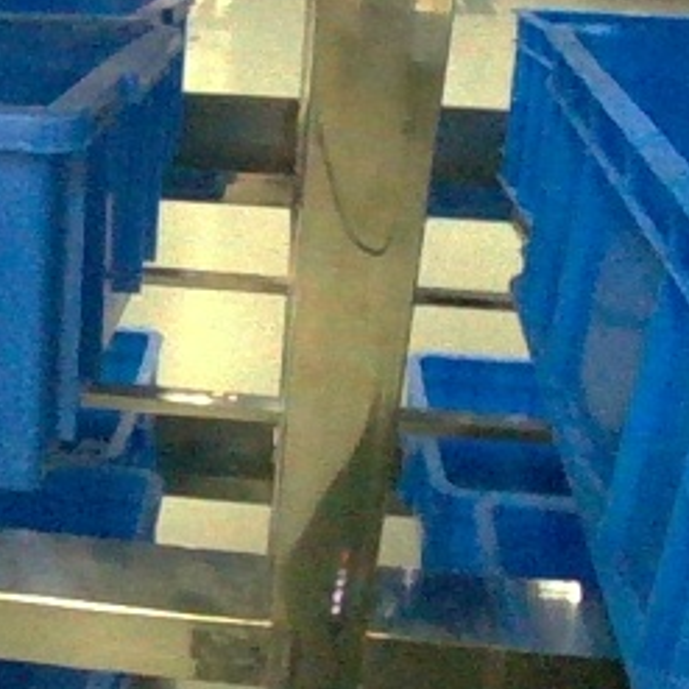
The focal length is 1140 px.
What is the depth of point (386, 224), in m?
0.349
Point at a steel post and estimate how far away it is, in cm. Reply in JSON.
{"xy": [372, 218], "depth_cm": 34.9}
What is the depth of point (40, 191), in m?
0.453
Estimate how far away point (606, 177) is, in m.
0.494
